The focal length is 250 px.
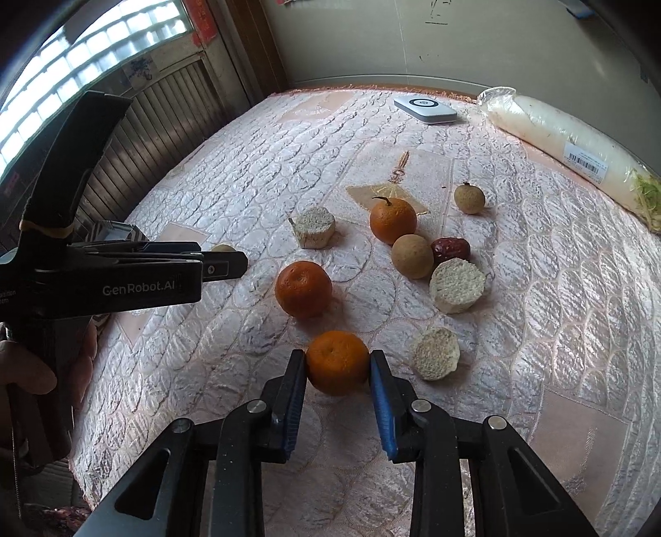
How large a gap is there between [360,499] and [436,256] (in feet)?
0.481

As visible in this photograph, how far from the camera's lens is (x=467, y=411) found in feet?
0.365

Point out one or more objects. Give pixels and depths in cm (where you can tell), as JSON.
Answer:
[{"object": "bagged white radish", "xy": [570, 149]}, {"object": "pink quilted cover", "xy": [248, 165], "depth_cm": 28.5}, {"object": "red date", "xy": [450, 248], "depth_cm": 14.5}, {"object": "small orange", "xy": [337, 362], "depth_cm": 11.1}]

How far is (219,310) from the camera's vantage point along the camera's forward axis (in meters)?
0.178

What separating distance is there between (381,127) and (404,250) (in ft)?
0.757

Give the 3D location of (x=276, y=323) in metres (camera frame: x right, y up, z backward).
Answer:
(-0.037, -0.020, -0.163)

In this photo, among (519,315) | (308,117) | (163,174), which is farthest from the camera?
(163,174)

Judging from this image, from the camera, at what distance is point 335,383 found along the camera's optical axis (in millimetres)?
110

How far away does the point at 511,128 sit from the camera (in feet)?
0.693

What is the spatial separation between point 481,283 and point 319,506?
152 mm

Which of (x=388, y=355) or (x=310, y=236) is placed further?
(x=310, y=236)

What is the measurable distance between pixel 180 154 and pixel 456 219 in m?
0.627

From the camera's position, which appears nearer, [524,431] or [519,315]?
[524,431]

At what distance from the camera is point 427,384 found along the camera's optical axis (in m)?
0.124

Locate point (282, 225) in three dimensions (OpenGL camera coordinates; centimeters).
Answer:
(-4.2, 5.8, -20.9)

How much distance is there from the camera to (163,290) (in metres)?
0.092

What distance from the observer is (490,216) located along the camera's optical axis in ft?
0.560

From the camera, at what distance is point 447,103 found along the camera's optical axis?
29.4 centimetres
